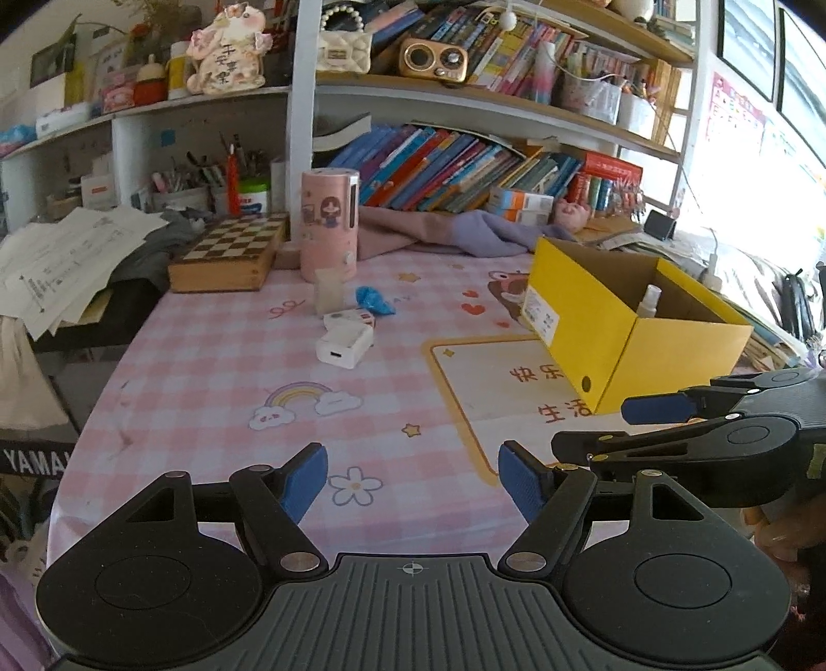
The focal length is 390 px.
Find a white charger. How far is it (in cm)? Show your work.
Position in the image: (345, 343)
Edges: (322, 337), (367, 350)
Size in pixels = √((367 − 322)² + (350 − 337)²) = 47 px
Actual size ≈ 4.9 cm
Depth = focal length × actual size / size in pixels = 390 × 4.9 / 47 = 40.7 cm
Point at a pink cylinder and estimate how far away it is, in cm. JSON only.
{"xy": [328, 189], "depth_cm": 47.2}
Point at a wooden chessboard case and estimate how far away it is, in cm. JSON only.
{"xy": [231, 257], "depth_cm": 49.5}
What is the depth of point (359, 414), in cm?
34.2
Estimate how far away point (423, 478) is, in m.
0.291
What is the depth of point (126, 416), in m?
0.292
